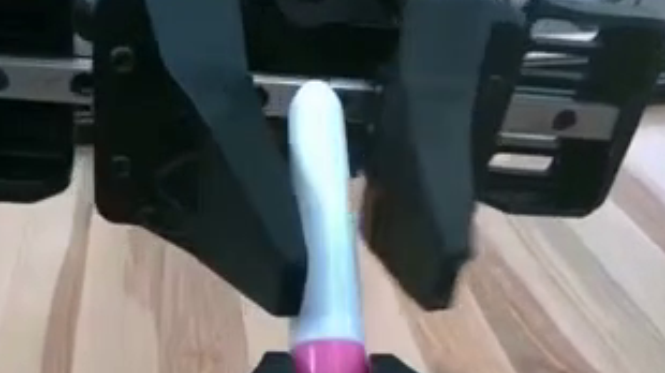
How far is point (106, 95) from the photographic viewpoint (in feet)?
0.49

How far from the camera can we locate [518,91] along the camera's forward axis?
190 millimetres

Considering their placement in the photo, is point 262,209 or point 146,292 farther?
point 146,292

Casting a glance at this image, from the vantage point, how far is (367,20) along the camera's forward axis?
181 millimetres

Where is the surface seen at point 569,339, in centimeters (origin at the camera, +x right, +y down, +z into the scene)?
(12.4, 8.2, 37.4)

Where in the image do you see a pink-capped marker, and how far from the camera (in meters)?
(320, 322), 0.106 meters

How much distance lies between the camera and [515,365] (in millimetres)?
354

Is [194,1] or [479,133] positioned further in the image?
[479,133]

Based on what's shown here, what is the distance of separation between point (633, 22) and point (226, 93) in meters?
0.10

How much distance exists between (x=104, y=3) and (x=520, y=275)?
332mm

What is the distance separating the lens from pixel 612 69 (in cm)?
18.7

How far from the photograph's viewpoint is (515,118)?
188mm

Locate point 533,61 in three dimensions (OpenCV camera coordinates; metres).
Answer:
(0.052, -0.032, 0.192)

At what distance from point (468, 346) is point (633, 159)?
0.26m

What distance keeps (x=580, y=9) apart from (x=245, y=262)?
0.11 meters

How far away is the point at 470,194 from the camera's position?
0.399 ft

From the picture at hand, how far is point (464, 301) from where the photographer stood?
397 millimetres

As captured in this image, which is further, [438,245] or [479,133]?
[479,133]
